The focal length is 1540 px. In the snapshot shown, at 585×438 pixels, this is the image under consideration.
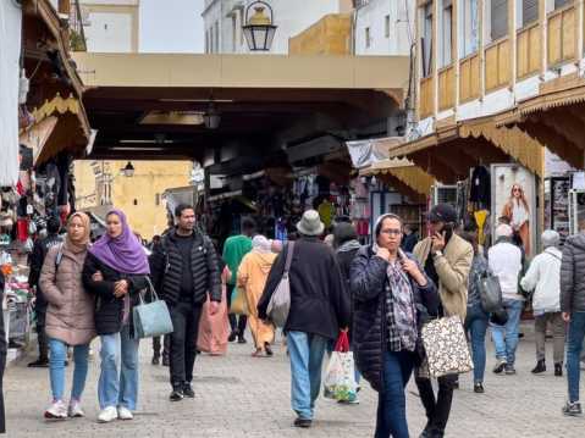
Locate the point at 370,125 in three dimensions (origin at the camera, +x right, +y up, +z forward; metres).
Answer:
(1.84, 2.21, 36.16)

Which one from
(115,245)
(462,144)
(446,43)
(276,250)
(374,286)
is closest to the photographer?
(374,286)

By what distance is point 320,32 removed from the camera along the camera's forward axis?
4013 centimetres

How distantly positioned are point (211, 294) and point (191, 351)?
58 centimetres

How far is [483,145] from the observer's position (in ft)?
86.6

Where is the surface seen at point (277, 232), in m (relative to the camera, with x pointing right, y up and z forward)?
(-0.37, -0.34, 39.16)

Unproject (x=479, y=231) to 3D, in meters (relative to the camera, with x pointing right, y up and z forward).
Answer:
(3.02, -0.20, 24.88)

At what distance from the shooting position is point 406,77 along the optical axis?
32347mm

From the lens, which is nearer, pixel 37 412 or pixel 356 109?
pixel 37 412

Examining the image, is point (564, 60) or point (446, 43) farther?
point (446, 43)

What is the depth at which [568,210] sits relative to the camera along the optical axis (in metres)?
22.4

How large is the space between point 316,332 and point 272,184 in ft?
93.4

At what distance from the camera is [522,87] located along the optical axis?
26052 millimetres

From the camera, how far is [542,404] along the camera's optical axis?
14.4m

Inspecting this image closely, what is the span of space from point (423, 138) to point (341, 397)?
43.4ft

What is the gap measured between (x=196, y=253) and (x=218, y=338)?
4.88 feet

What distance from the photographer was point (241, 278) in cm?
1936

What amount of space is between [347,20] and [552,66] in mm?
15674

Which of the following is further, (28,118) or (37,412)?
(28,118)

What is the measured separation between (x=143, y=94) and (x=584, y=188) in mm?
15575

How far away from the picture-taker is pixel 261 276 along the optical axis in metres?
20.0

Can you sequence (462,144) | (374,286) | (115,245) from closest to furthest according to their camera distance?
(374,286)
(115,245)
(462,144)

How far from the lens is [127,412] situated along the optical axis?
41.6ft
